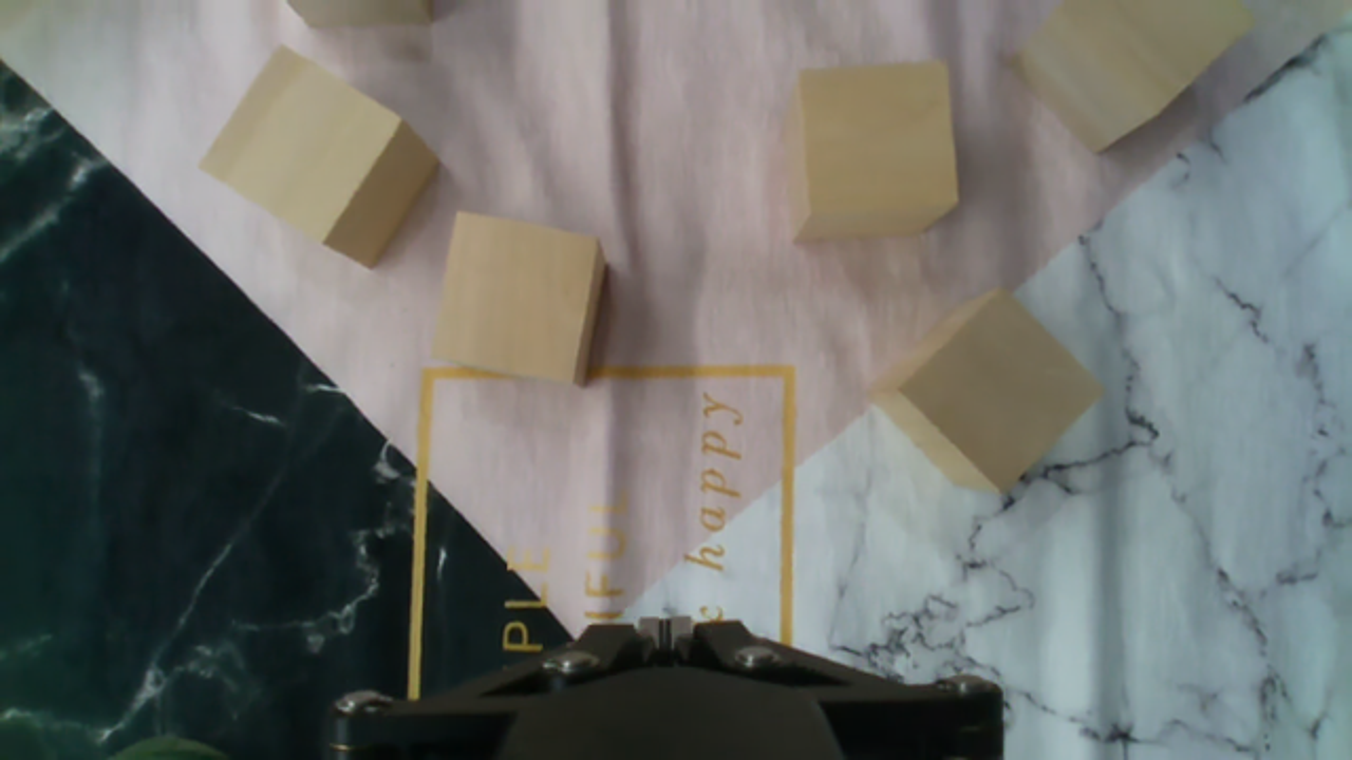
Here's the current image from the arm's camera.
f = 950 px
the light-tan wooden cube at pixel column 522, row 267 width estimate: 6.1 centimetres
range to the top block at pixel column 871, row 150: 38.6 centimetres
the light-tan wooden cube at pixel column 522, row 267 to the top block at pixel column 871, row 150 straight line: 14.8 centimetres
